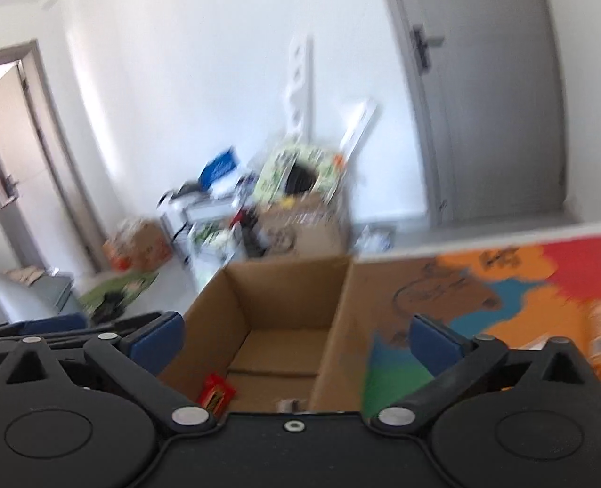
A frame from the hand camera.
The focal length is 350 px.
straight-line distance the surface at (x=452, y=61) to the surface at (x=524, y=283) (feet) ... 5
the surface at (x=250, y=180) → the surface at (x=154, y=391) length (feet) ... 6
Distance (the surface at (x=377, y=237), the surface at (x=361, y=185)) (feet) ... 1
farther item, the surface at (x=433, y=191) vs the surface at (x=524, y=283) ... surface at (x=433, y=191)
the surface at (x=377, y=237) range from camera (feet) ... 6
estimated depth of the surface at (x=250, y=180) (feet) ... 6
the surface at (x=361, y=185) depth estimate (feet) ... 6
distance from camera to the surface at (x=452, y=61) (feet) ... 5
